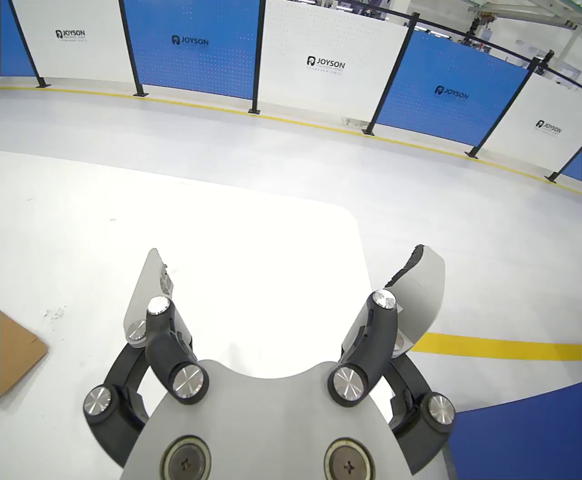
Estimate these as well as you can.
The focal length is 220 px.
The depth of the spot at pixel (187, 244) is 1.2ft.
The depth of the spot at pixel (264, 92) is 8.1ft.
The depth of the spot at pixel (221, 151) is 6.3ft.
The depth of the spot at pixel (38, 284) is 0.9ft.
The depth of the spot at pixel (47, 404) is 0.7ft.
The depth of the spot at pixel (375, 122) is 8.3ft.
